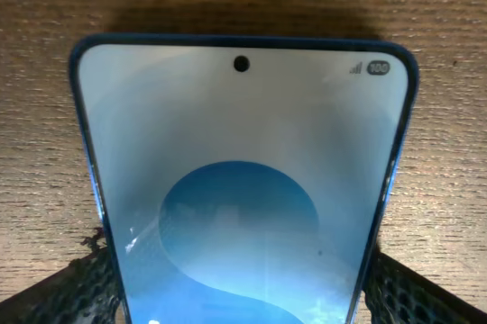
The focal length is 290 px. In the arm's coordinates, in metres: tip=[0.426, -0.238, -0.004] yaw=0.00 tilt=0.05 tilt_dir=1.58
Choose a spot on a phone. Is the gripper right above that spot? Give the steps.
Phone: at (243, 127)
Spot straight below the gripper: (245, 265)
Gap right in the picture ~ -0.001 m
Gap up in the picture ~ 0.049 m
Picture right, in the arm's axes = (cos(yaw), sin(yaw)) = (cos(0.00), sin(0.00)) = (1.000, 0.000)
Picture up, in the arm's axes = (-sin(yaw), cos(yaw)) = (0.000, 1.000)
Move = gap right * picture right + gap up * picture up = -0.001 * (1.000, 0.000) + 0.049 * (0.000, 1.000) = (-0.001, 0.049) m
New position = tip + move = (0.426, -0.238) + (-0.001, 0.049) = (0.425, -0.189) m
Distance to move = sqrt((-0.001)**2 + 0.049**2) = 0.049 m
Lined up (within 0.02 m)? 0.049 >= 0.02, so no
